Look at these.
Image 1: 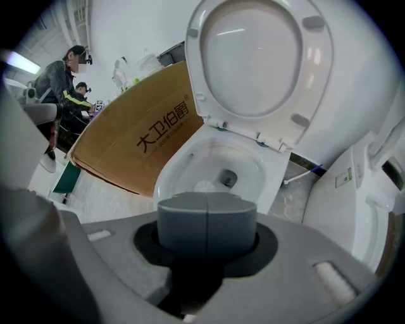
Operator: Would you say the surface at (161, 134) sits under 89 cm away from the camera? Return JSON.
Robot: {"result": true}
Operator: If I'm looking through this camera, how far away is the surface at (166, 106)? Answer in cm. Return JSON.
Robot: {"result_cm": 42.8}
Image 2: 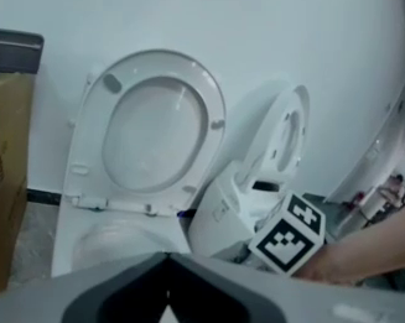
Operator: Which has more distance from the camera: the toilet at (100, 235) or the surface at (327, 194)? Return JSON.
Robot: {"result": "surface at (327, 194)"}
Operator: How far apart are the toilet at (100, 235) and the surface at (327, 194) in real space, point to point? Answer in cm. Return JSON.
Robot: {"result_cm": 286.3}
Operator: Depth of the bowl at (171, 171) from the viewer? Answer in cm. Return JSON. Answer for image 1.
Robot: {"result_cm": 34.0}
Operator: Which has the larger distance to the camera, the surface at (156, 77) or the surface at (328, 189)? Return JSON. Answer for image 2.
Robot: {"result": "surface at (328, 189)"}
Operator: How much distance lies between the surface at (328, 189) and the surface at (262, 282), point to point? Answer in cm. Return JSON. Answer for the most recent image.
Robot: {"result_cm": 284.4}
